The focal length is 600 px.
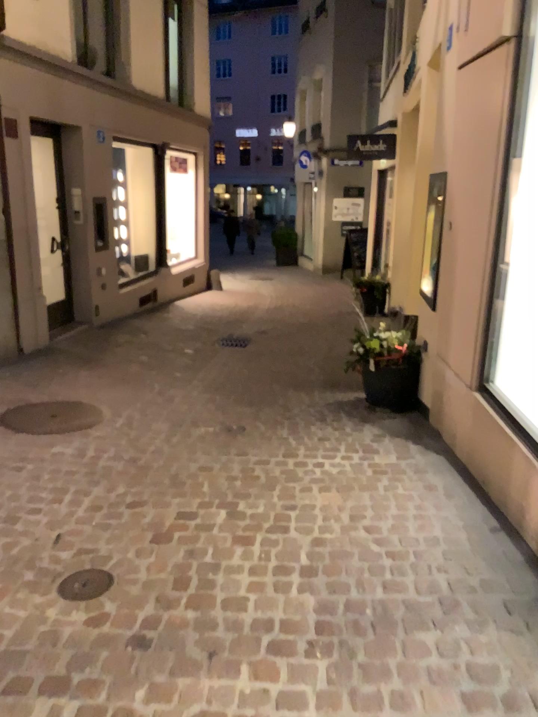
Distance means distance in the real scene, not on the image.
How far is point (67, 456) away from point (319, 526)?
1.62 m

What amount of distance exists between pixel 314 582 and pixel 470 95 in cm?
271

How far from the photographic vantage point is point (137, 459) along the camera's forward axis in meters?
3.45

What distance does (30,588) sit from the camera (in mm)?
2240

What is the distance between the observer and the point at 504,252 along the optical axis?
2.92 meters

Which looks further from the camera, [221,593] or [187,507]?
[187,507]

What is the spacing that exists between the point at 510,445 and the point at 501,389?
634 mm

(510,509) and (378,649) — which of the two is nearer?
(378,649)

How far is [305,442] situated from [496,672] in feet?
6.65

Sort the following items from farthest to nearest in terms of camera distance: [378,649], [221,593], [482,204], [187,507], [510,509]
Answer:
1. [482,204]
2. [187,507]
3. [510,509]
4. [221,593]
5. [378,649]

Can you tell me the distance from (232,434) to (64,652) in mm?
2064

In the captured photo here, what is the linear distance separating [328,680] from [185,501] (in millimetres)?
1326

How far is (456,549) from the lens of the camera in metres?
2.41

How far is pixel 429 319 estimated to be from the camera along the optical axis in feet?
14.0

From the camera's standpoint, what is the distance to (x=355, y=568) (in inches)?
91.0

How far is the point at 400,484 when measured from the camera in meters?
3.06

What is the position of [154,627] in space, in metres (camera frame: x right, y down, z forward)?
(-0.38, 0.93, 2.02)

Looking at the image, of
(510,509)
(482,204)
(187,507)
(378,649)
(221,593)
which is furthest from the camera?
(482,204)

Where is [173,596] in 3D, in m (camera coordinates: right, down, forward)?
(-0.34, 0.89, 2.18)

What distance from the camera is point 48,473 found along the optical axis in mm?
3242

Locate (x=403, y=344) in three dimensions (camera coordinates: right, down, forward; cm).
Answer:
(97, -4, 431)

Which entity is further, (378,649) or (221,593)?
(221,593)

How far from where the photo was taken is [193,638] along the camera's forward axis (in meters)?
1.96
